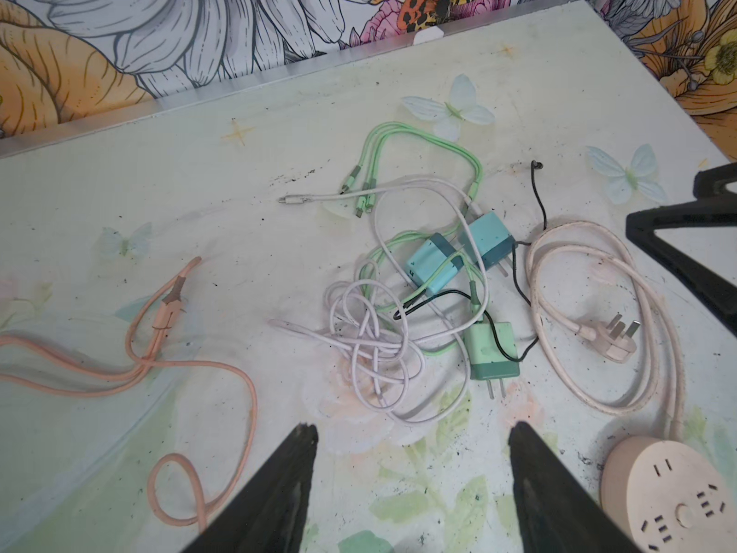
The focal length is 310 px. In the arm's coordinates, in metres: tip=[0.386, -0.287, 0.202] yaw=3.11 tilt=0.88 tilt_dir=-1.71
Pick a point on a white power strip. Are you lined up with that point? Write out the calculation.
White power strip: at (665, 496)
Where the gripper would land if lowered vertically: (382, 422)
Offset right in the picture ≈ 0.227 m
Offset up in the picture ≈ -0.052 m
Picture right, in the arm's axes = (cos(yaw), sin(yaw)) = (cos(3.11), sin(3.11)) = (-1.000, 0.032)
Picture up, in the arm's axes = (-sin(yaw), cos(yaw)) = (-0.032, -1.000)
Move = offset right · picture right + offset up · picture up = 0.227 · (-1.000, 0.032) + (-0.052) · (-0.032, -1.000) = (-0.225, 0.059) m
Target = tip + move = (0.386, -0.287) + (-0.225, 0.059) = (0.161, -0.228) m
Distance to move = √((-0.225)² + 0.059²) = 0.233 m
Lined up (within 0.02 m)? 0.233 ≥ 0.02, so no
